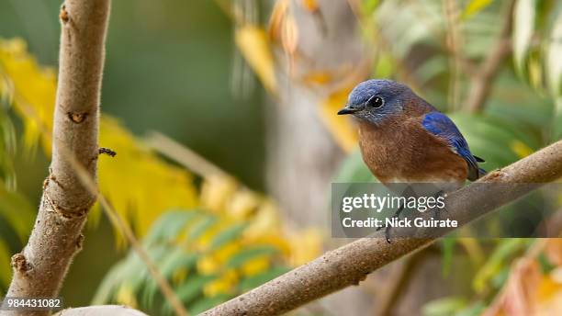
The estimated depth of the bird from the camera is 75.5 cm.
From where the picture was taken, the spot at pixel x=440, y=176 is about 74.7 cm away.
The straight-line distance between the bird at x=409, y=138 and the spot at pixel x=440, y=176 is 3.2 cm.
From where the picture was taken, the spot at pixel x=383, y=93 is about 73.4 cm away.
